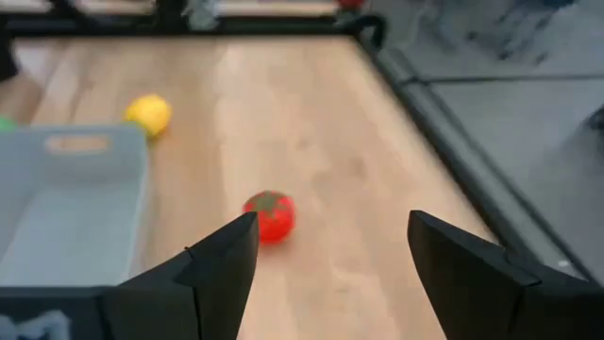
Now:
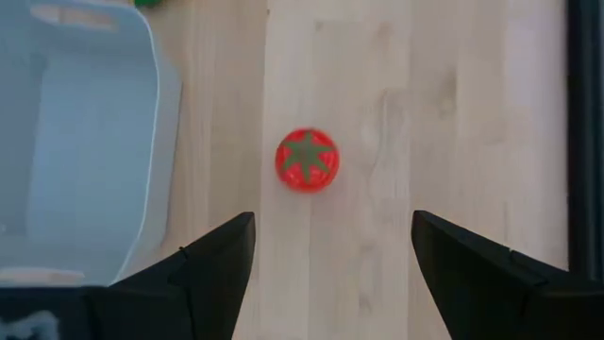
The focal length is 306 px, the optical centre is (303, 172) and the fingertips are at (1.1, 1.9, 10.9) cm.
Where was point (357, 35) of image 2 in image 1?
[286, 146]
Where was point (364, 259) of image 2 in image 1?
[342, 300]
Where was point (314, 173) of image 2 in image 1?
[278, 215]
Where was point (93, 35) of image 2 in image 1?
[88, 161]
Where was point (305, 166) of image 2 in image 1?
[269, 210]
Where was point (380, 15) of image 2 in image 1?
[298, 134]
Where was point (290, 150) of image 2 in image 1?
[255, 203]
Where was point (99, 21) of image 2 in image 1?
[99, 145]
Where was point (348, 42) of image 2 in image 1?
[282, 151]
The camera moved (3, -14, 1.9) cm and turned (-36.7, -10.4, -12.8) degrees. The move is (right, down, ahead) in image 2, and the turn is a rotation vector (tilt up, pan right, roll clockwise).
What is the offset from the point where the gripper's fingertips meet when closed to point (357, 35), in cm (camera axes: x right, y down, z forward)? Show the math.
Same point in image 1: (286, 146)
Lens distortion: small
With the camera's turn undone = (286, 146) rotated by (36.7, 10.4, 12.8) degrees = (384, -97)
Shift in y = -97 - 35 = -132 px
Pixels from centre = -97 - 172 = -269 px
Depth = (focal length · move down - pixels from centre · move ahead) / shift = (306 · (-14) - (-269) · 1.9) / (-132) = (-4284 - (-511.1)) / (-132) = -3772.9 / (-132) = 28.6 cm
Right of the camera = (x - centre x) · depth / focal length = (357 - 303) · 28.6 / 306 = 5.0 cm
Down from the camera = (y - centre y) · depth / focal length = (35 - 172) · 28.6 / 306 = -12.8 cm
From the fingertips = (right, down, depth) - fingertips = (5.0, -12.8, 28.6) - (1.1, 1.9, 10.9) = (3.9, -14.7, 17.7) cm
Between the fingers? no
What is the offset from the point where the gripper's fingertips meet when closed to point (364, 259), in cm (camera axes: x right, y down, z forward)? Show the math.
Same point in image 1: (342, 300)
Lens distortion: small
With the camera's turn undone = (342, 300) rotated by (36.7, 10.4, 12.8) degrees = (391, 109)
Shift in y = 109 - 259 = -150 px
Pixels from centre = 109 - 172 = -63 px
Depth = (focal length · move down - pixels from centre · move ahead) / shift = (306 · (-14) - (-63) · 1.9) / (-150) = (-4284 - (-119.7)) / (-150) = -4164.3 / (-150) = 27.8 cm
Right of the camera = (x - centre x) · depth / focal length = (364 - 303) · 27.8 / 306 = 5.5 cm
Down from the camera = (y - centre y) · depth / focal length = (259 - 172) · 27.8 / 306 = 7.9 cm
From the fingertips = (right, down, depth) - fingertips = (5.5, 7.9, 27.8) - (1.1, 1.9, 10.9) = (4.4, 6.0, 16.9) cm
Between the fingers? no
